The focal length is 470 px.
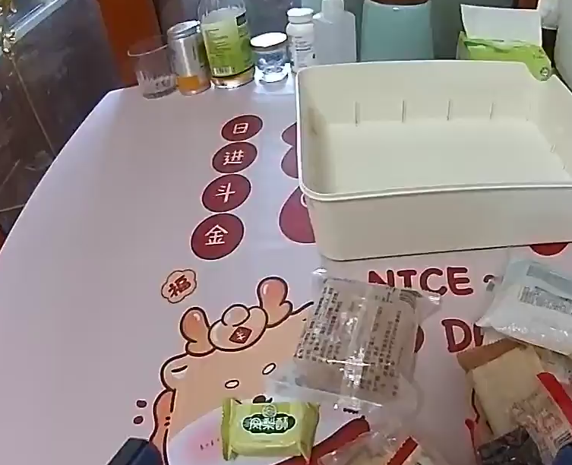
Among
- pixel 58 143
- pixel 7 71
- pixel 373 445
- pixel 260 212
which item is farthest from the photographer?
pixel 58 143

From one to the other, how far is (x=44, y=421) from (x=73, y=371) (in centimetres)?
5.3

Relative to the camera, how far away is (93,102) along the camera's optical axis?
866 millimetres

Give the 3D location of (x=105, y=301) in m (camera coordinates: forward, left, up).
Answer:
(0.430, 0.177, -0.061)

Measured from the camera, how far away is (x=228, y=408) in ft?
1.055

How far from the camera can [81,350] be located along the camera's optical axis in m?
0.393

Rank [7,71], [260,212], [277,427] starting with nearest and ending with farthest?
[277,427]
[260,212]
[7,71]

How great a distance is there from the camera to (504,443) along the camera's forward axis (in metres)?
0.251

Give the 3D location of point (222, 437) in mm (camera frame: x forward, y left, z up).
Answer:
(303, 47, -140)

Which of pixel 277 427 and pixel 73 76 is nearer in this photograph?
pixel 277 427

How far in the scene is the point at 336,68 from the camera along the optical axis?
0.520 metres

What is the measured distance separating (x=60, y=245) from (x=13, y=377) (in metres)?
0.169

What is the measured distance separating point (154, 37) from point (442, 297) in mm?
615

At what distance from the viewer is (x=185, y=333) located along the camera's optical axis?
0.388 metres

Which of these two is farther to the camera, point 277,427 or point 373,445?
point 277,427

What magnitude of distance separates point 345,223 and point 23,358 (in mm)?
332

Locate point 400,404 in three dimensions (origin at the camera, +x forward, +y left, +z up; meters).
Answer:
(0.314, -0.082, -0.123)

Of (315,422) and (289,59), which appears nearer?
(315,422)

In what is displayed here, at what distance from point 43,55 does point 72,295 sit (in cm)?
59.8

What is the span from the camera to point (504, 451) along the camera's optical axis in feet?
0.816

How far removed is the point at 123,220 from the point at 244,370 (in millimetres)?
249

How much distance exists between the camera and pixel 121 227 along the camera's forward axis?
504 millimetres

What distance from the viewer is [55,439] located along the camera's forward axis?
332mm
